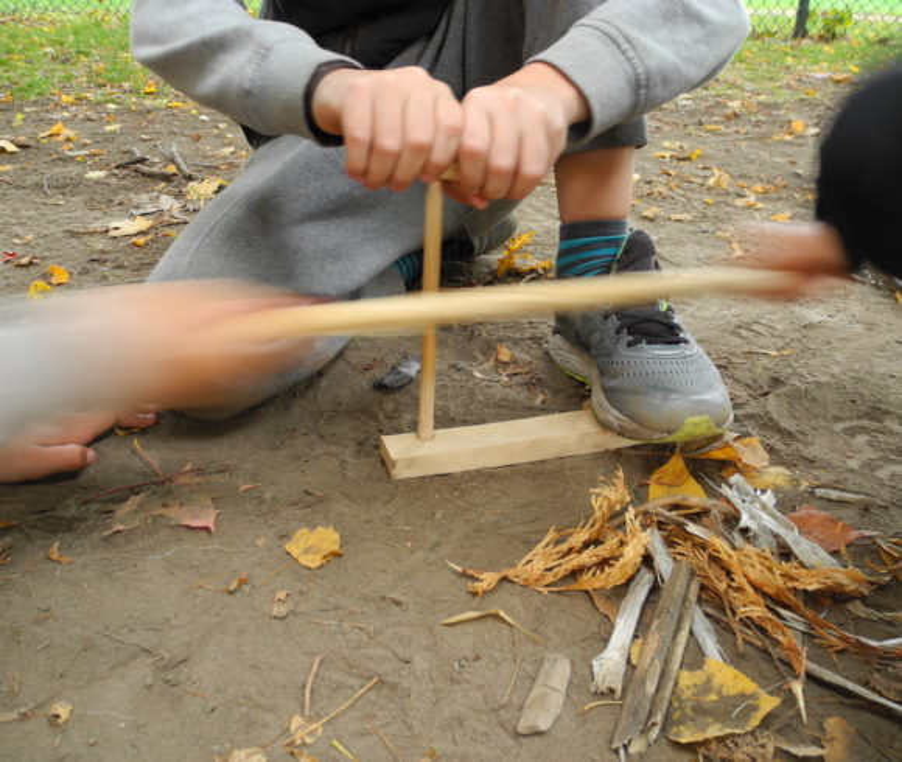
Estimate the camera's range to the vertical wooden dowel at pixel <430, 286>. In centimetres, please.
Estimated at 96.5 cm.

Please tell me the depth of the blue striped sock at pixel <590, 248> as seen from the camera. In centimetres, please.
110.1 cm or so.

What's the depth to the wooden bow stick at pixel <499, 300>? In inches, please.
Close to 31.7 in.

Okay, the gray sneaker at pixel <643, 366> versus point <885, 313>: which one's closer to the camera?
The gray sneaker at pixel <643, 366> sits closer.

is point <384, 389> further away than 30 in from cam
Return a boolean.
true

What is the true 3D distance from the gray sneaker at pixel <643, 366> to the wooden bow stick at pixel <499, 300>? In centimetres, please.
It comes to 26.3 cm.

